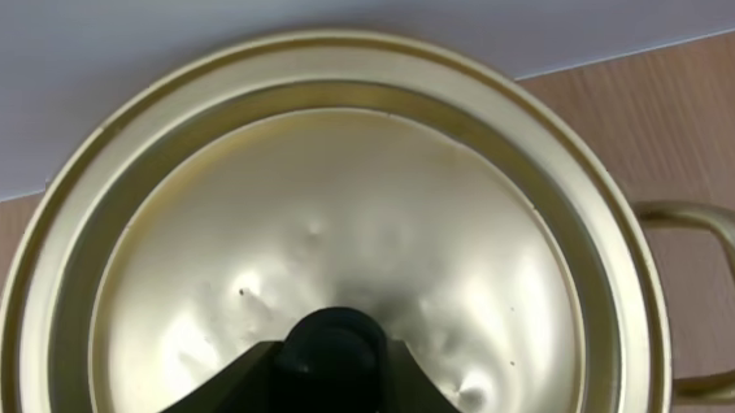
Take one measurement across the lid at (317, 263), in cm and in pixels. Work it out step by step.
Physical size: about 17.6 cm
Endpoints: (26, 237), (658, 294)
Size in the image = sqrt((658 - 26)^2 + (294 - 237)^2) = 635 px
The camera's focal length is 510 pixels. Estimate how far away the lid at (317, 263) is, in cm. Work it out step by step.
Depth = focal length * physical size / size in the image = 510 * 17.6 / 635 = 14.1 cm
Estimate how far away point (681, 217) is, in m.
0.205
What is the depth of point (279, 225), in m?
0.153
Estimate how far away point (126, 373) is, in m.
0.149
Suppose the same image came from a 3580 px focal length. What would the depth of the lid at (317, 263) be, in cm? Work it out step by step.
Depth = focal length * physical size / size in the image = 3580 * 17.6 / 635 = 99.2 cm
